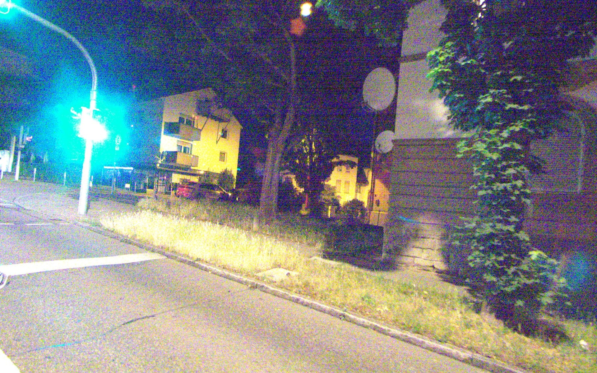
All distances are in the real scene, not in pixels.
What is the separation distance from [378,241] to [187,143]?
87.7 ft

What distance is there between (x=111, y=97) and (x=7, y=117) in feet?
56.5

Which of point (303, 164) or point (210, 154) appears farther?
point (210, 154)

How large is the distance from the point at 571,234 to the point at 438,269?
246 centimetres

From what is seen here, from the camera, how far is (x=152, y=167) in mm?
29204

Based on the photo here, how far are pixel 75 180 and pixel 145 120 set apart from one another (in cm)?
877

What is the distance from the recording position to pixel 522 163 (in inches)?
158

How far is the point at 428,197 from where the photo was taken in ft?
23.3

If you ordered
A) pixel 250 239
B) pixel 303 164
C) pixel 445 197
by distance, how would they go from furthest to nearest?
1. pixel 303 164
2. pixel 250 239
3. pixel 445 197

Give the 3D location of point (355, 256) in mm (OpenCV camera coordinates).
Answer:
(1455, 1554, 8051)

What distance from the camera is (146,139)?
101 ft

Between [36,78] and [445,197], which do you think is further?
[36,78]

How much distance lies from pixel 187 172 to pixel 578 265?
31.2 m

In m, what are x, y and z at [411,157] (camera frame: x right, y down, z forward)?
(2.69, -0.85, 7.35)

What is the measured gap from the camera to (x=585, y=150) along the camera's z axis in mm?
5745

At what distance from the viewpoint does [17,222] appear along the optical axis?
750 centimetres

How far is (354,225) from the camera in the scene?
14323 millimetres

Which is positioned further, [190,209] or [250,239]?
[190,209]

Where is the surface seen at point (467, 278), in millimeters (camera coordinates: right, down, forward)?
(3615, 1748, 6623)

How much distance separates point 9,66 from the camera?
767 inches

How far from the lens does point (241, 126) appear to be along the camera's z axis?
3869 centimetres

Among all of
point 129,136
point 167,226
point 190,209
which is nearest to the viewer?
point 167,226

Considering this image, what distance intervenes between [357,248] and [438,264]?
2.43 meters
